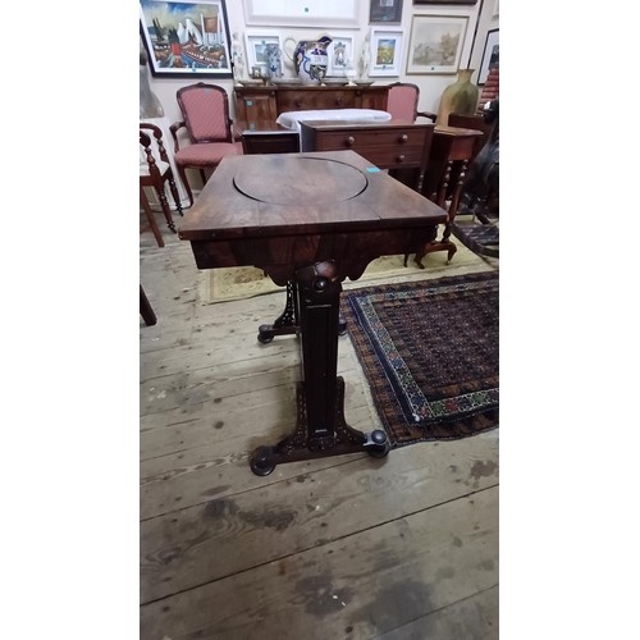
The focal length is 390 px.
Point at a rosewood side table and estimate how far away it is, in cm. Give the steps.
Location: (312, 256)
Endpoints: (300, 154), (325, 453)
Size in the image = √((325 − 300)² + (453 − 154)²) = 300 px
Real size ≈ 85.0 cm
Distance from the camera = focal length × real size / size in the image = 390 × 85.0 / 300 = 110.5 cm
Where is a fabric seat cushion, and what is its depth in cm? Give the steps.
Location: (206, 152)
Endpoints: (174, 158), (241, 147)
Size in the image = √((241 − 174)² + (158 − 147)²) = 68 px
Real size ≈ 50.1 cm
Distance from the camera = focal length × real size / size in the image = 390 × 50.1 / 68 = 287.3 cm
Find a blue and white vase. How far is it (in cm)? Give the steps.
Location: (310, 58)
Endpoints: (309, 83), (311, 40)
Size in the image = √((311 − 309)² + (83 − 40)²) = 43 px
Real size ≈ 32.3 cm
Distance from the camera = focal length × real size / size in the image = 390 × 32.3 / 43 = 293.0 cm
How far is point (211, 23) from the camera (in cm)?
290.2
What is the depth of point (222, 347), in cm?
186.6
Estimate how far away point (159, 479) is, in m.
1.414
